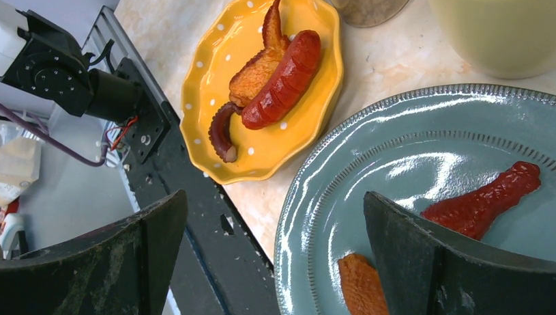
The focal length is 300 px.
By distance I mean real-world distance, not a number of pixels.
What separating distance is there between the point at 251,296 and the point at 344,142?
0.156 meters

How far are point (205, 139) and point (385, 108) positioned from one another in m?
0.192

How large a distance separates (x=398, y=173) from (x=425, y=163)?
0.018 m

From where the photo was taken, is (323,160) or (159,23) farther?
(159,23)

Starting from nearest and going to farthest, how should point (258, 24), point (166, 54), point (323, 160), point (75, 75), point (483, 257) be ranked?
1. point (483, 257)
2. point (323, 160)
3. point (258, 24)
4. point (75, 75)
5. point (166, 54)

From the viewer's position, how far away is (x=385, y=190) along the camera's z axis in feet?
0.646

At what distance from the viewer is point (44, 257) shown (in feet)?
0.232

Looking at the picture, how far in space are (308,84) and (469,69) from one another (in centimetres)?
11.6

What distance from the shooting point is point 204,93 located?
33.4 centimetres

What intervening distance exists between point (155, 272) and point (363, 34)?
0.731ft

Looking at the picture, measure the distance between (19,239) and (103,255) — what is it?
704 millimetres

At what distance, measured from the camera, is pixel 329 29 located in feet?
0.797

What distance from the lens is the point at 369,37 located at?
23.4 cm

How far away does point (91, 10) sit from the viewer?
592 mm

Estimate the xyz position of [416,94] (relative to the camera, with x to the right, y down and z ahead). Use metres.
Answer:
(0.088, -0.040, 0.184)

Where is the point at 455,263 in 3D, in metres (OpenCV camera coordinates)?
(0.044, 0.026, 0.072)

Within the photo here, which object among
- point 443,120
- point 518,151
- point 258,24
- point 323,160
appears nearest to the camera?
point 518,151

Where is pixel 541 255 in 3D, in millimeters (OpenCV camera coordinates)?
(134, 50, 146)

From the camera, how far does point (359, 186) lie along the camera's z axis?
207 mm

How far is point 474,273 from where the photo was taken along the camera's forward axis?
0.065 m

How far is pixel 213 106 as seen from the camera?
320 millimetres

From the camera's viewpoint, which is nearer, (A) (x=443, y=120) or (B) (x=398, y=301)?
(B) (x=398, y=301)

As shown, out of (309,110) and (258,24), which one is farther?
(258,24)
